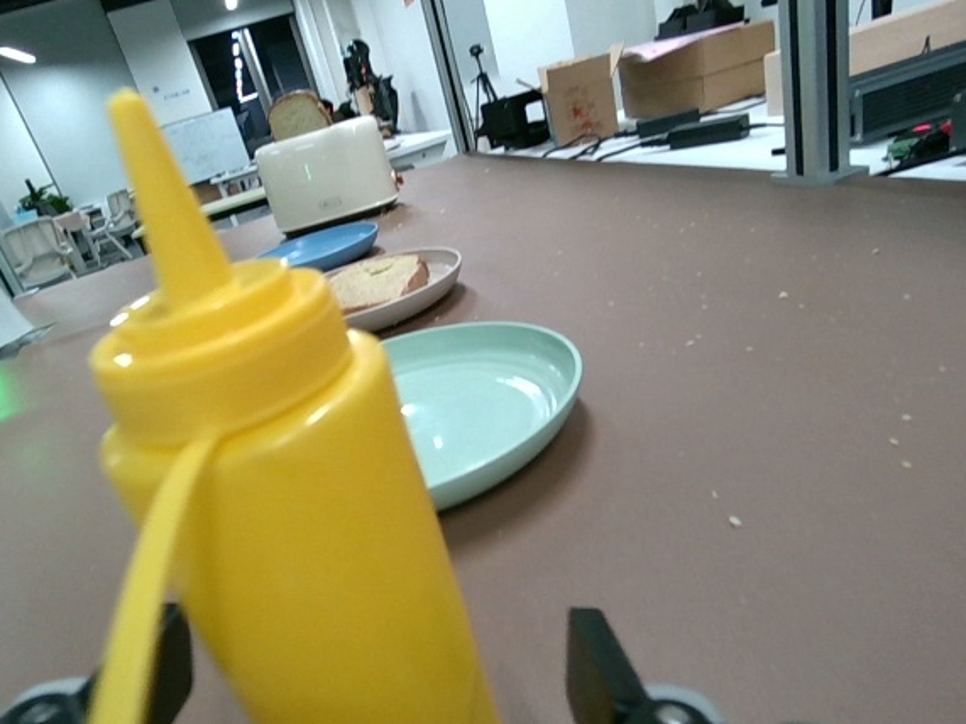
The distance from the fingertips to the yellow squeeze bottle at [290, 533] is 0.09 m.
